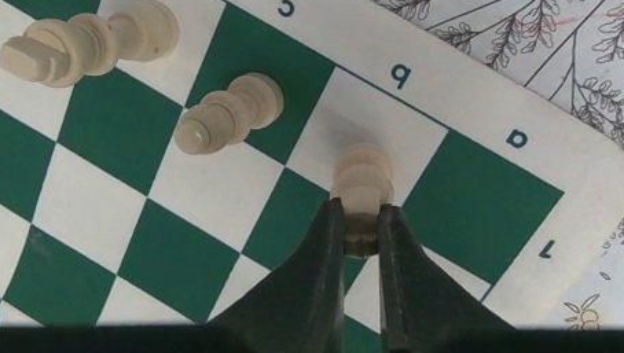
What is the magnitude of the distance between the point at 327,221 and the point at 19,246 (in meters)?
0.155

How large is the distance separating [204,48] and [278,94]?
0.027m

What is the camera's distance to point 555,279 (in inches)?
6.72

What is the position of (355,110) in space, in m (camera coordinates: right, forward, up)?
(0.013, 0.171, 0.019)

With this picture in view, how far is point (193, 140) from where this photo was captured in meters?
0.145

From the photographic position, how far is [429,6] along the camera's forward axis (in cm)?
15.5

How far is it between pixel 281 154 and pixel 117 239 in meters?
0.073

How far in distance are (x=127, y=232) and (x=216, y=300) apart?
0.039 metres

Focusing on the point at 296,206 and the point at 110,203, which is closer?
the point at 296,206

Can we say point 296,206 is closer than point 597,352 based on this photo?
No

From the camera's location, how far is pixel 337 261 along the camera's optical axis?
0.359 feet

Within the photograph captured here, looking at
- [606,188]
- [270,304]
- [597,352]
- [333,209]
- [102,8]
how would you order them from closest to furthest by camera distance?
[597,352]
[270,304]
[333,209]
[606,188]
[102,8]

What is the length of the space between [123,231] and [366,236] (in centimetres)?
10.7

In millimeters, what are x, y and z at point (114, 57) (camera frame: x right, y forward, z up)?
(-50, 155, 31)

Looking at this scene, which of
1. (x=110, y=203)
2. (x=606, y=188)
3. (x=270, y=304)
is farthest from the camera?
(x=110, y=203)

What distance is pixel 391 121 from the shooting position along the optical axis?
0.555 ft

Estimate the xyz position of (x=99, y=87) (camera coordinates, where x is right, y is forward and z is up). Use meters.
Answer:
(-0.068, 0.196, 0.029)

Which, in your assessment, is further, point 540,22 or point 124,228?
point 124,228

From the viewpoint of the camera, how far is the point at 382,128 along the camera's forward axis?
171mm

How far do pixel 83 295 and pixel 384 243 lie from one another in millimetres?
154

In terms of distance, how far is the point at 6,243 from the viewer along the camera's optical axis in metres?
0.235

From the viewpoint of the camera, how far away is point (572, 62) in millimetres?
148

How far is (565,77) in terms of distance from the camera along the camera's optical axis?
15.0 cm
